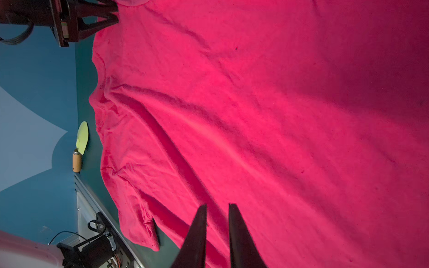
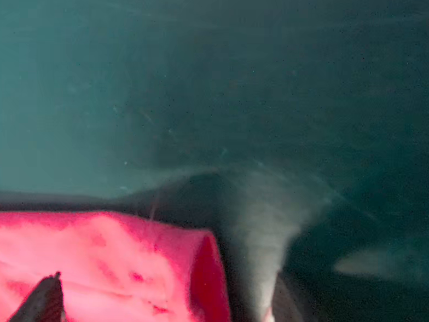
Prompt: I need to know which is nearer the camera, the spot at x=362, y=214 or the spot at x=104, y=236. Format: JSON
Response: {"answer": "spot at x=362, y=214"}

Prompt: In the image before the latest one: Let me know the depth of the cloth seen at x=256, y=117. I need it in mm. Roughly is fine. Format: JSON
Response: {"answer_mm": 170}

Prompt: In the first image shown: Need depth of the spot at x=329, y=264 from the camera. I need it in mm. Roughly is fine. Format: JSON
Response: {"answer_mm": 155}

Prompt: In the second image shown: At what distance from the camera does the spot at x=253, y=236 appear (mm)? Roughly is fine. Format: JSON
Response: {"answer_mm": 103}

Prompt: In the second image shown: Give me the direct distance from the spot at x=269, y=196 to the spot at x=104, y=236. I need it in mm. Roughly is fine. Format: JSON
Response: {"answer_mm": 52}

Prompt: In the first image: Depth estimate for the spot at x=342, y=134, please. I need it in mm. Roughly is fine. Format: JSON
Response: {"answer_mm": 133}

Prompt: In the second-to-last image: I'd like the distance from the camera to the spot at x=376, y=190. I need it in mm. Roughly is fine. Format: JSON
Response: {"answer_mm": 126}

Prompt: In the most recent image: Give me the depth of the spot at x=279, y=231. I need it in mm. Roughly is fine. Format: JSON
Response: {"answer_mm": 100}

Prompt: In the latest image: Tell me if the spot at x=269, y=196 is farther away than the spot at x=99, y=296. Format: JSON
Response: {"answer": false}

